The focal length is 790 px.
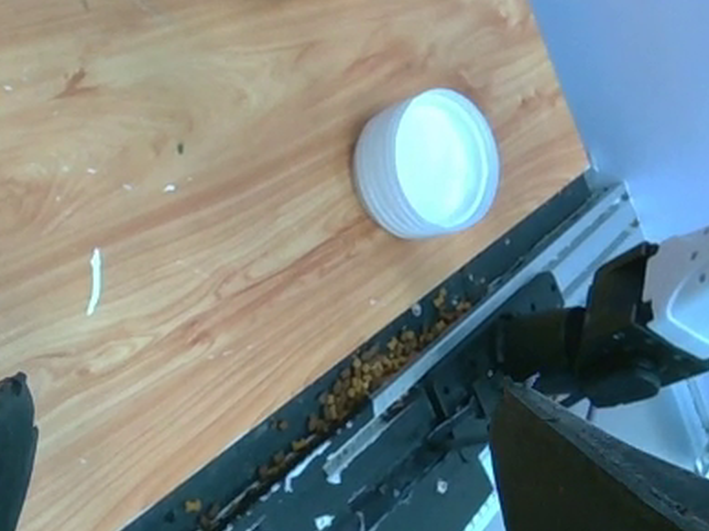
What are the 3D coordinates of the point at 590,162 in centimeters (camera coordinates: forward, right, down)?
(86.0, 24.2, -10.6)

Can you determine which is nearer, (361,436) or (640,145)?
(361,436)

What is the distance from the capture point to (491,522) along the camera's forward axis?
0.570 meters

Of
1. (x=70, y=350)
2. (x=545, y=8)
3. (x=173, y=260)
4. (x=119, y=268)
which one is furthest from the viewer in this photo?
(x=545, y=8)

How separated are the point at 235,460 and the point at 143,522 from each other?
0.217 ft

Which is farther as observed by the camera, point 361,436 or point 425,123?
point 425,123

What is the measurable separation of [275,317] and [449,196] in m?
0.150

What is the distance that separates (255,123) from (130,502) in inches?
9.17

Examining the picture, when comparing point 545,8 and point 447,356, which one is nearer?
point 447,356

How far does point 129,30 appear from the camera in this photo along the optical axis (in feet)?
1.379

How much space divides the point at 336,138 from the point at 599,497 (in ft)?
1.450

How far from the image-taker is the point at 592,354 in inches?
20.96

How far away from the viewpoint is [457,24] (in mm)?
670

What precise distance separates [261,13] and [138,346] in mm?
234

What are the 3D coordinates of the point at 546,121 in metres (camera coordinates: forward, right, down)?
(0.751, 0.172, -0.130)

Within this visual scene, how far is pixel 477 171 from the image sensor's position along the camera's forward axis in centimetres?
54.5

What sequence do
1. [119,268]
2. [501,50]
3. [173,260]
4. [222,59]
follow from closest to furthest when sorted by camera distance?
[119,268]
[173,260]
[222,59]
[501,50]

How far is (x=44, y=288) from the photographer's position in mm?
355

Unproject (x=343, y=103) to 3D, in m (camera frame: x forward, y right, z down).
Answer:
(0.543, -0.009, -0.109)

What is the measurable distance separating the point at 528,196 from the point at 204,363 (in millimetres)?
383

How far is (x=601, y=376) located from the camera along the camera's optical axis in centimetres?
53.3

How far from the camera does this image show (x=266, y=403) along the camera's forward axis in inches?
17.34

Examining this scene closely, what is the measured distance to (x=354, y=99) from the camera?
0.550 metres
